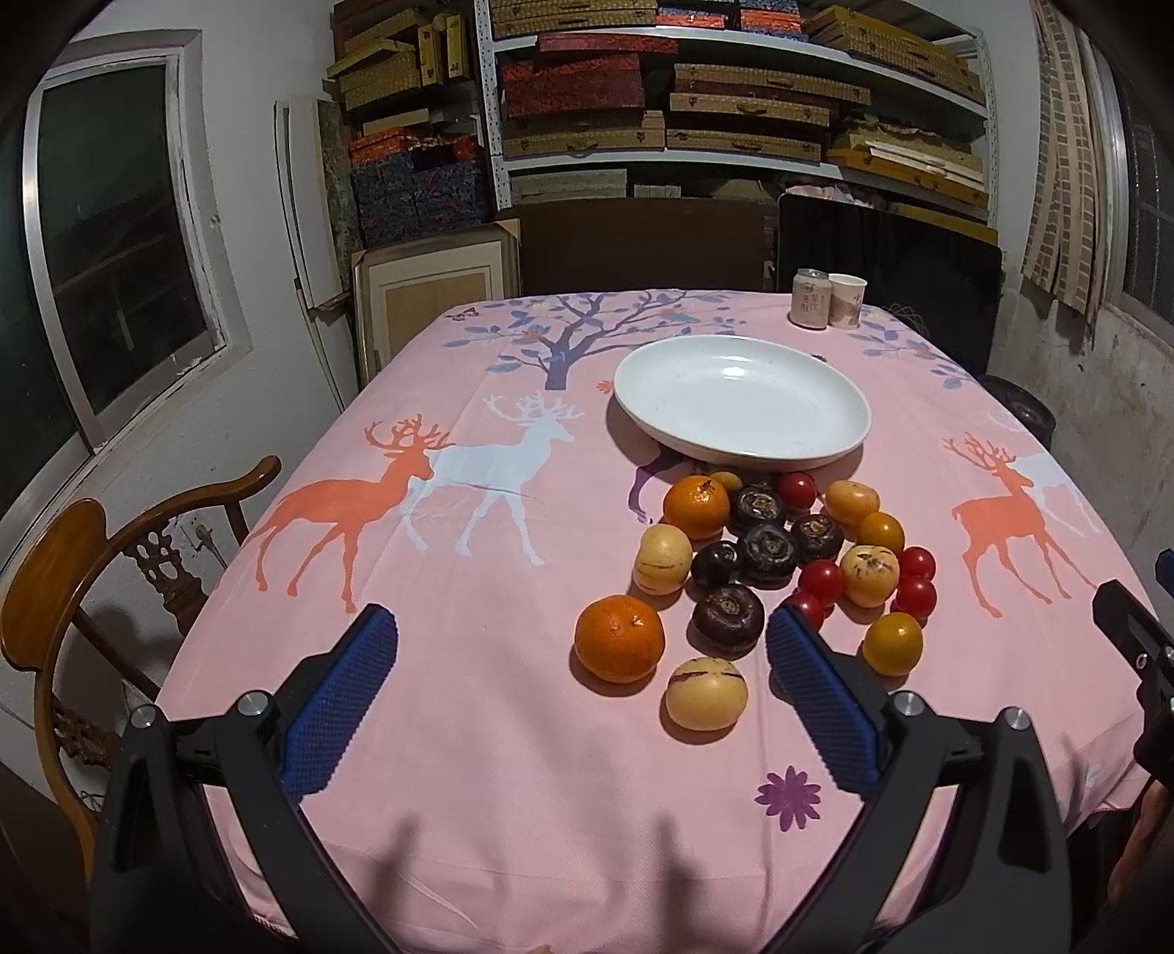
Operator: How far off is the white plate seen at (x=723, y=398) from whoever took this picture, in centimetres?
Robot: ~44.7 centimetres
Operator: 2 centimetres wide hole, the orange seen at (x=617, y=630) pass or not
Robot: no
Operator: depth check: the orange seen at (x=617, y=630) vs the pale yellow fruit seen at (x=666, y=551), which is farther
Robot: the pale yellow fruit
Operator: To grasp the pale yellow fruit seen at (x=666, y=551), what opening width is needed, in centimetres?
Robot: ~3.2 centimetres
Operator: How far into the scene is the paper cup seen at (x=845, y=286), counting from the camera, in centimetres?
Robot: ~58.0 centimetres
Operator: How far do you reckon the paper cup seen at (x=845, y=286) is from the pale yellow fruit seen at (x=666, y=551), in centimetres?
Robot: ~60.8 centimetres
